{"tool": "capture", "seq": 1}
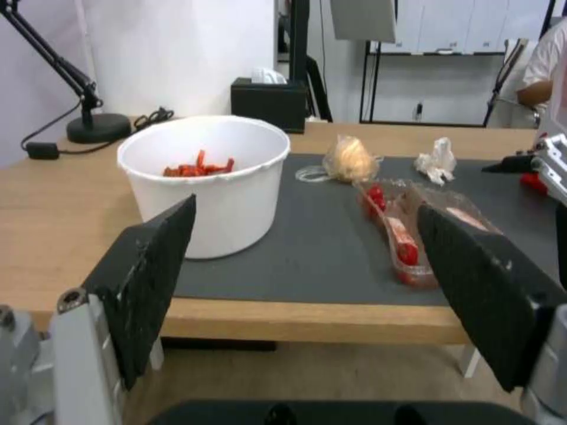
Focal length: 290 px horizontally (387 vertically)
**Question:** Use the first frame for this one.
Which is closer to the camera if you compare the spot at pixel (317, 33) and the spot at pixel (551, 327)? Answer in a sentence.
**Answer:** The nearer to the camera, of the spot at pixel (317, 33) and the spot at pixel (551, 327), is the spot at pixel (551, 327).

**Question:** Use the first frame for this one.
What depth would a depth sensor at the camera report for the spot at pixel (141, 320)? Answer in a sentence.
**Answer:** The estimated depth of the spot at pixel (141, 320) from the camera is 3.4 inches.

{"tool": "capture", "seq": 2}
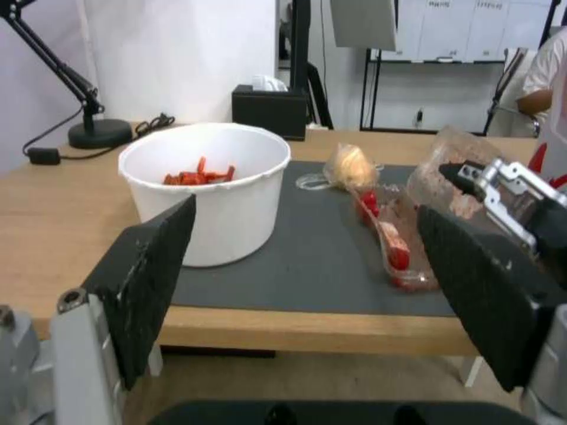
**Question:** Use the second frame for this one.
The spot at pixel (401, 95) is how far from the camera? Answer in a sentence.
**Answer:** Measured from the camera, the spot at pixel (401, 95) is 119.4 inches away.

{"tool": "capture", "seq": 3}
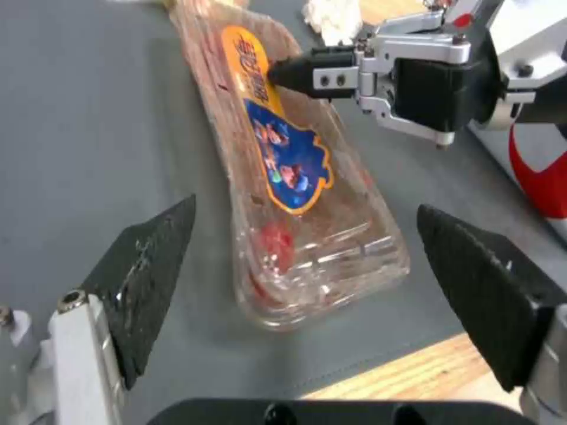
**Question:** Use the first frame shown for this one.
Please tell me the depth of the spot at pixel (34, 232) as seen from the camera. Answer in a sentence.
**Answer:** The estimated depth of the spot at pixel (34, 232) from the camera is 16.0 inches.

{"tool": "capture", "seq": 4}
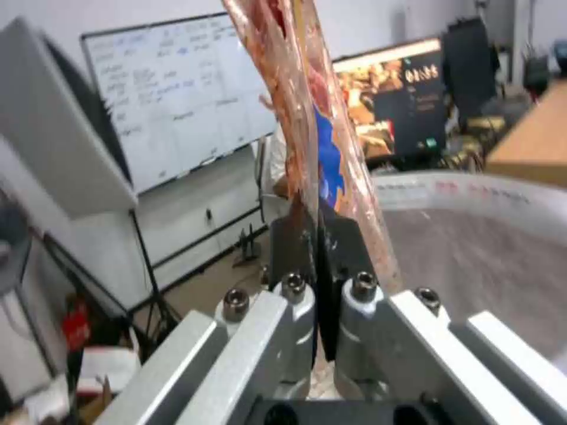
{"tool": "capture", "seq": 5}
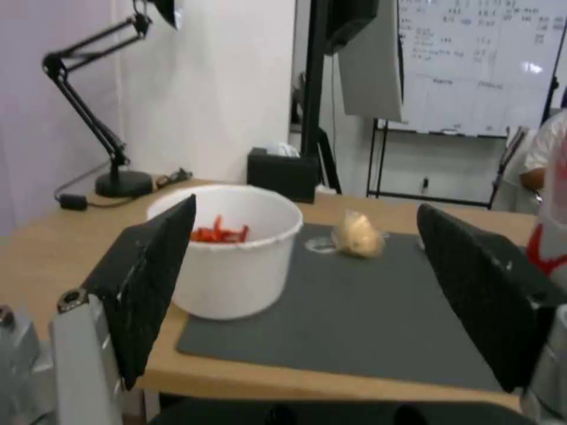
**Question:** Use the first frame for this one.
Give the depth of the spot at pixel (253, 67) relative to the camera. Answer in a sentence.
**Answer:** Looking through the camera, the spot at pixel (253, 67) is about 33.0 inches away.

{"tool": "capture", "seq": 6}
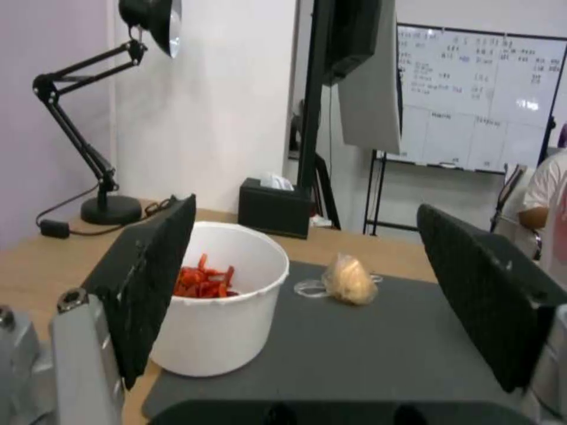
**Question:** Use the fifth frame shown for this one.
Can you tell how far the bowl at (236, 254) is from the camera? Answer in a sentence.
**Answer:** Seen from the camera, the bowl at (236, 254) lies at a depth of 13.7 inches.

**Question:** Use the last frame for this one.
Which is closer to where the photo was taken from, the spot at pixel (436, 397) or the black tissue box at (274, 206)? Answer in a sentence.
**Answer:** Comparing the spot at pixel (436, 397) and the black tissue box at (274, 206), the smaller distance from the camera belongs to the spot at pixel (436, 397).

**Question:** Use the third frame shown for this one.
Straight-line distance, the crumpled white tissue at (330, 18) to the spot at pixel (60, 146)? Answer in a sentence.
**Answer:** The spot at pixel (60, 146) lies at a distance from the crumpled white tissue at (330, 18) of about 12.0 inches.

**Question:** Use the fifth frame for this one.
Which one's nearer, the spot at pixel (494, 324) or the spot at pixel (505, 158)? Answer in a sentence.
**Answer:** Looking at the spot at pixel (494, 324) and the spot at pixel (505, 158), what sits nearer the lens is the spot at pixel (494, 324).

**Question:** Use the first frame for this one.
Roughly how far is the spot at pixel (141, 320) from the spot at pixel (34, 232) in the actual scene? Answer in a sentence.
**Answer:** A straight line from the spot at pixel (141, 320) to the spot at pixel (34, 232) would be 17.6 inches long.

